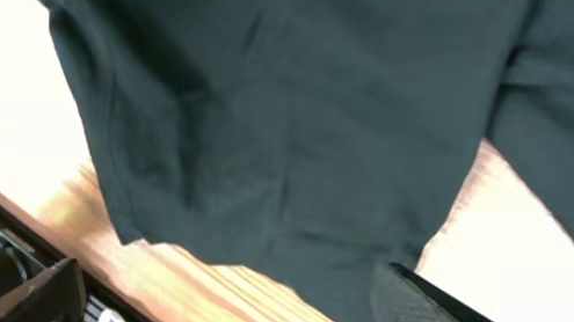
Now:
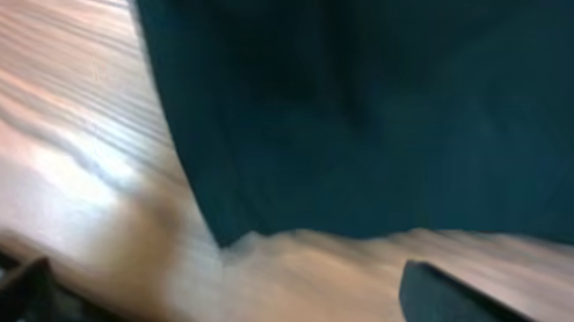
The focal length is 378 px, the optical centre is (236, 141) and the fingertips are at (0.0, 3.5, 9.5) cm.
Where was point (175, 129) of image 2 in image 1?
[95, 161]
